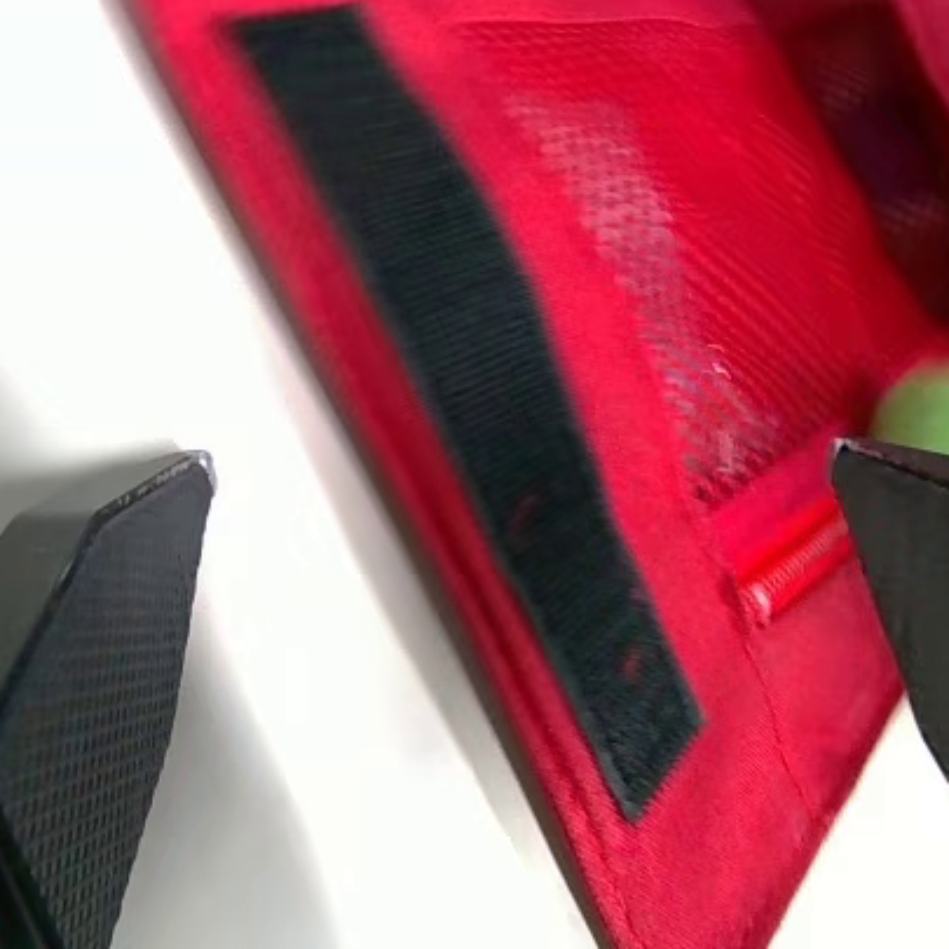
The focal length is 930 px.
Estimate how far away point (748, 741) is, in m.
0.13
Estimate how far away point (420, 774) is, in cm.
10.5
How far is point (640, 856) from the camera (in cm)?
11.1
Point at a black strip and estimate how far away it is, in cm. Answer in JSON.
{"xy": [448, 287], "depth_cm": 11.7}
